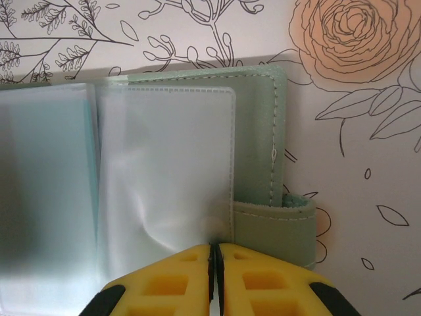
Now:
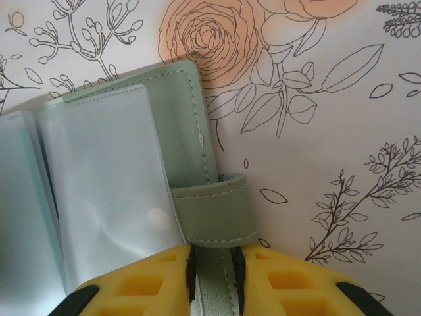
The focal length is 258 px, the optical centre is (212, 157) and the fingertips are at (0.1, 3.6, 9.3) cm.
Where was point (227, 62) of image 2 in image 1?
[373, 55]
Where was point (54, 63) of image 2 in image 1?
[157, 20]
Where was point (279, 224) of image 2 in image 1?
[390, 248]
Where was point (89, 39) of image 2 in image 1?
[205, 0]
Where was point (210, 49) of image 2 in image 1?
[355, 37]
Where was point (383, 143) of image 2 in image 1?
out of view
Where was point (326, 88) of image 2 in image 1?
out of view
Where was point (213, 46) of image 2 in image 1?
[360, 34]
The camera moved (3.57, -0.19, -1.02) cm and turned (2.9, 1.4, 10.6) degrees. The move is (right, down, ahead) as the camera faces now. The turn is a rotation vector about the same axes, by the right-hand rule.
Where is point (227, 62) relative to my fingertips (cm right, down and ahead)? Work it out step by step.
In image 1: (373, 55)
Lens distortion: small
Without the rotation = (373, 55) rotated by (-2.9, -1.4, -10.6) degrees = (342, 45)
Disparity in x = 342 - 227 = 115 px
Pixels from centre = 342 - 212 = 130 px
Depth = (focal length * move right - pixels from centre * move ahead) / disparity = (258 * 3.57 - 130 * (-1.02)) / 115 = (921.06 - (-132.6)) / 115 = 1053.66 / 115 = 9.2 cm
Right of the camera = (x - centre x) * depth / focal length = (227 - 212) * 9.2 / 258 = 0.5 cm
Down from the camera = (y - centre y) * depth / focal length = (62 - 157) * 9.2 / 258 = -3.4 cm
From the fingertips = (right, down, depth) - fingertips = (0.5, -3.4, 9.2) - (0.1, 3.6, 9.3) = (0.4, -7.0, -0.1) cm
If I closed now, would that point be between the fingertips? no
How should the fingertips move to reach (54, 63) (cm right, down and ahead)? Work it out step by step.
In image 1: (157, 20)
Lens distortion: small
Without the rotation = (157, 20) rotated by (-2.9, -1.4, -10.6) degrees = (129, 48)
Disparity in x = 129 - 54 = 75 px
Pixels from centre = 129 - 212 = -83 px
Depth = (focal length * move right - pixels from centre * move ahead) / disparity = (258 * 3.57 - (-83) * (-1.02)) / 75 = (921.06 - 84.66) / 75 = 836.4 / 75 = 11.2 cm
Right of the camera = (x - centre x) * depth / focal length = (54 - 212) * 11.2 / 258 = -6.9 cm
Down from the camera = (y - centre y) * depth / focal length = (63 - 157) * 11.2 / 258 = -4.1 cm
From the fingertips = (right, down, depth) - fingertips = (-6.9, -4.1, 11.2) - (0.1, 3.6, 9.3) = (-7.0, -7.7, 1.9) cm
If I closed now, would that point be between the fingertips? no
